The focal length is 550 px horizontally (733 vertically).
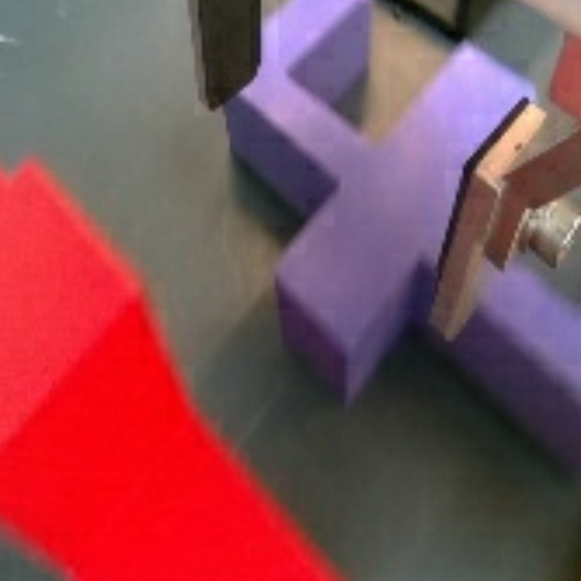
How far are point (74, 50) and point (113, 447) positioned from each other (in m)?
0.211

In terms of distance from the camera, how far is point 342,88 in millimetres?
233

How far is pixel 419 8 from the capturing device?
248 mm

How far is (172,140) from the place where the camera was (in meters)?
0.229

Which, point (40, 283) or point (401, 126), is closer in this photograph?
point (40, 283)

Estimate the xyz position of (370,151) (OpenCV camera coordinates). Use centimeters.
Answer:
(2.6, -3.4, 18.0)

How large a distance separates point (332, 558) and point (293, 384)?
43mm

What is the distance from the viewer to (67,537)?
0.091 metres

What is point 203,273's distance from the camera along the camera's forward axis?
200 millimetres

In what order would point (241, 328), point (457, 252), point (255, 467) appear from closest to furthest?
1. point (457, 252)
2. point (255, 467)
3. point (241, 328)

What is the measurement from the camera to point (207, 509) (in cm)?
9.7

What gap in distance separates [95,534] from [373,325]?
0.089 meters

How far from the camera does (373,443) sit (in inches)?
6.69

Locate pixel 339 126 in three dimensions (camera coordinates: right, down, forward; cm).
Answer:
(1.7, -4.2, 18.5)

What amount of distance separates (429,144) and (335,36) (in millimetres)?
58

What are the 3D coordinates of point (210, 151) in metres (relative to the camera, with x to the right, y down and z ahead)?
(-0.033, -0.043, 0.225)

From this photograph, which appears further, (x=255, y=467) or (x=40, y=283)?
(x=255, y=467)

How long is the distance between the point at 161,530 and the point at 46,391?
0.034 metres

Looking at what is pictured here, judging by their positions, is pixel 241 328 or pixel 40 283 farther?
pixel 241 328

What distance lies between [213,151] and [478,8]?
0.409ft

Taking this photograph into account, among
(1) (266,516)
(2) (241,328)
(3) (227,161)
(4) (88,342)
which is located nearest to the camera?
(4) (88,342)

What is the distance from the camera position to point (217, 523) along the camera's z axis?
9.6 cm

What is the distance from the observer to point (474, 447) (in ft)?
0.550
